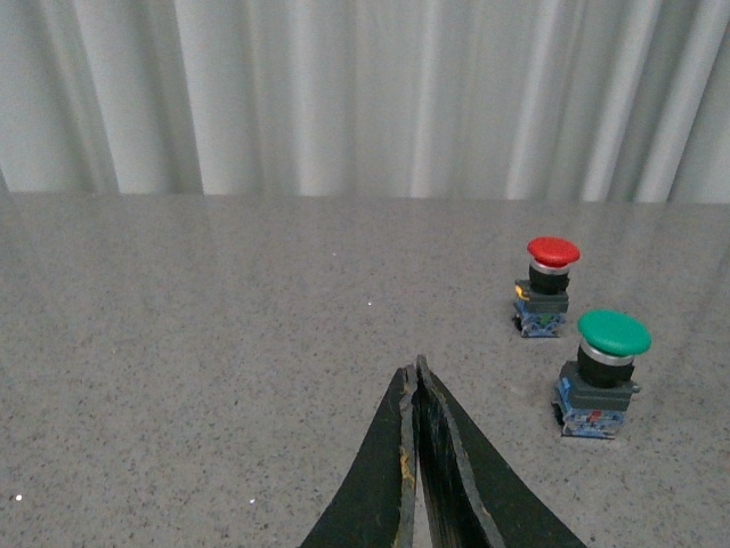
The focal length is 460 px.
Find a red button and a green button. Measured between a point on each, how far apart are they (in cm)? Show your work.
Red button: pixel (553, 251), depth ≈ 34.2 cm
Green button: pixel (611, 331), depth ≈ 25.1 cm
Gap in the image plane ≈ 5.0 cm
Depth gap = 34.2 − 25.1 = 9.1 cm
Straight-line distance = √(gap in the image plane² + depth gap²) = √(5.0² + 9.1²) = 10.4 cm
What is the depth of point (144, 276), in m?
0.461
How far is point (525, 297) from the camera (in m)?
0.357
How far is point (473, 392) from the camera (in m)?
0.317
